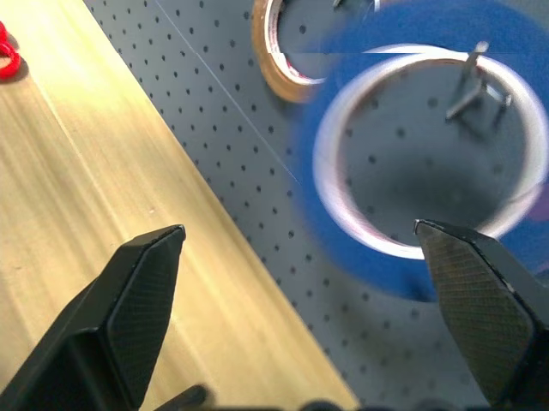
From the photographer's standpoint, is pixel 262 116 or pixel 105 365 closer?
pixel 105 365

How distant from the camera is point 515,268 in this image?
7.0 centimetres

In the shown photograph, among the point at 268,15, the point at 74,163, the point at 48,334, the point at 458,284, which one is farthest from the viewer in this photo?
the point at 74,163

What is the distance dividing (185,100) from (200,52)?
49 mm

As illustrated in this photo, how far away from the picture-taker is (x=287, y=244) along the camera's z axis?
0.280 meters

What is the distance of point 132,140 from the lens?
0.326m

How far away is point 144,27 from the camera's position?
33.1cm

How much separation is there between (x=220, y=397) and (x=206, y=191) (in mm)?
179

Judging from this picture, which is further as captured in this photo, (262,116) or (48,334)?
(262,116)

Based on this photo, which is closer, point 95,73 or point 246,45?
point 246,45

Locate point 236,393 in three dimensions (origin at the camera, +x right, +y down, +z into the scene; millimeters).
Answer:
(-25, 135, 239)

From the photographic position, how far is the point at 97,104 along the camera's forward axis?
0.332 metres

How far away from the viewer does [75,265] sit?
23.9 cm

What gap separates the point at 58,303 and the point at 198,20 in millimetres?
240

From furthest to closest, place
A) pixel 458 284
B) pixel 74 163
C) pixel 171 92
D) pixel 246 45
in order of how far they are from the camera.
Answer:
pixel 171 92, pixel 74 163, pixel 246 45, pixel 458 284

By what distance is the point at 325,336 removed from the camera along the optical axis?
0.920 feet

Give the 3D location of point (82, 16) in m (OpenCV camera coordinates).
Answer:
(-0.225, -0.227, 0.397)

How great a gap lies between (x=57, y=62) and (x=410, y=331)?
1.328 feet

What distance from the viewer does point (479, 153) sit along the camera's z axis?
0.167 metres

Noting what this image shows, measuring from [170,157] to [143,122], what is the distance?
0.167 ft

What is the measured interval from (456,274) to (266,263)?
0.227 metres

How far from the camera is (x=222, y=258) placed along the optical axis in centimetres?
29.6

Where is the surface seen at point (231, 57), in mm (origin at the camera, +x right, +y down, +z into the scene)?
(-31, -117, 264)
